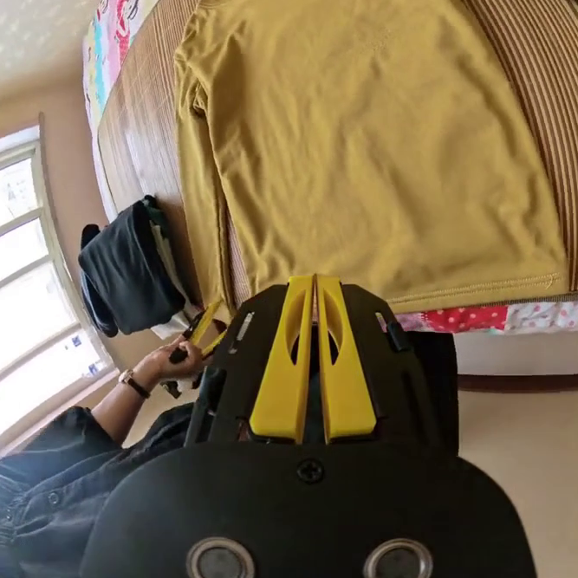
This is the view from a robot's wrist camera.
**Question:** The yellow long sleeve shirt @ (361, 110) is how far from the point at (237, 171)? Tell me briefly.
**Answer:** Somewhere around 206 millimetres.

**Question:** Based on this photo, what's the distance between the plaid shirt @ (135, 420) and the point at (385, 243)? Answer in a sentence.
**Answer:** I don't see a plaid shirt.

